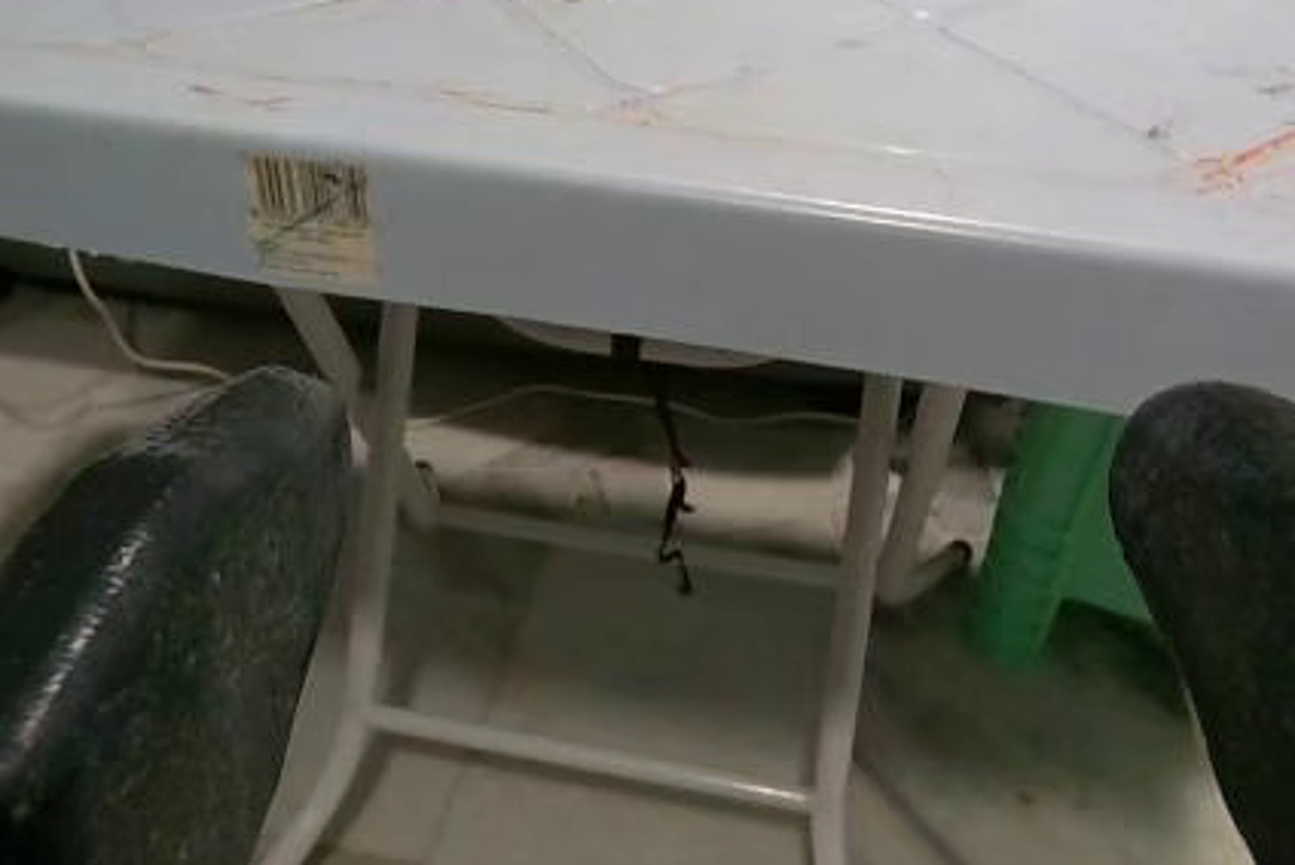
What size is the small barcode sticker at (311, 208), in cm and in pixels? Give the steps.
Physical size ≈ 2.8 cm
Edges: (311, 163), (311, 279)
Size in the image = 279 - 163 = 116 px
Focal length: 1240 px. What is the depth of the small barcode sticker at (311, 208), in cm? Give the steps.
Distance from the camera = focal length × physical size / size in the image = 1240 × 2.8 / 116 = 29.9 cm
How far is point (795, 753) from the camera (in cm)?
99.7
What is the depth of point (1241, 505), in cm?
8.4
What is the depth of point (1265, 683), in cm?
8.1
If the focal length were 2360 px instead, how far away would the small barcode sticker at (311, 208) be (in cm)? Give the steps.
Distance from the camera = focal length × physical size / size in the image = 2360 × 2.8 / 116 = 57.0 cm
